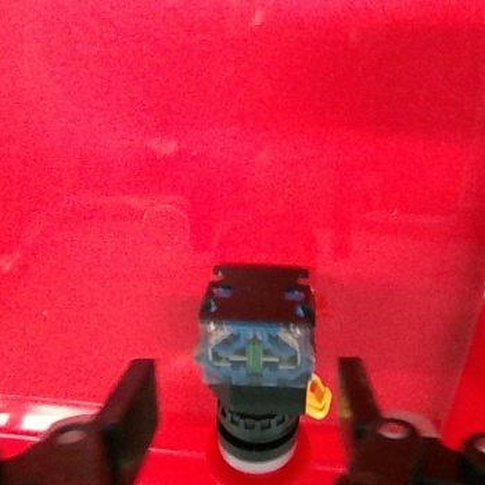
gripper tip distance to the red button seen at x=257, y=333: 31 millimeters
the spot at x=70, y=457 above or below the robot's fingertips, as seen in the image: below
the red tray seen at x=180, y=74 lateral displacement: 18 millimeters to the left
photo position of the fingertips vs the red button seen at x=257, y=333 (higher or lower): lower
